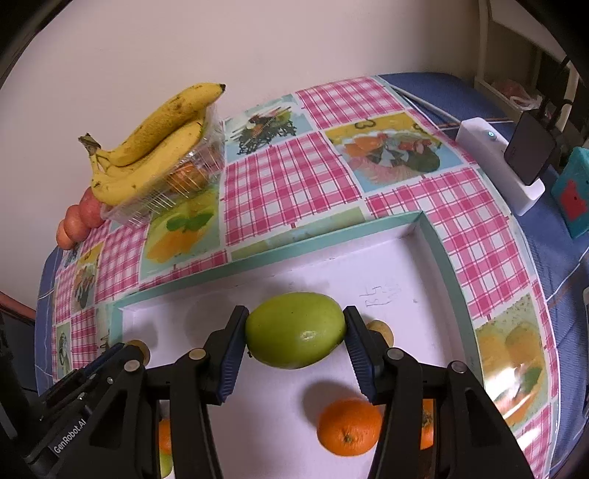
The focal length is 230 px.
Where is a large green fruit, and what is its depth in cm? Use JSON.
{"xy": [293, 330], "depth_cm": 9.6}
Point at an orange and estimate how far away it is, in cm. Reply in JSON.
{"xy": [348, 428], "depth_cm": 9.0}
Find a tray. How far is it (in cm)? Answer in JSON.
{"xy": [389, 266], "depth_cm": 14.9}
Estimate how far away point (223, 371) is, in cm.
7.1
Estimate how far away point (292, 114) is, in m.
0.263
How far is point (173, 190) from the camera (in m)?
0.226
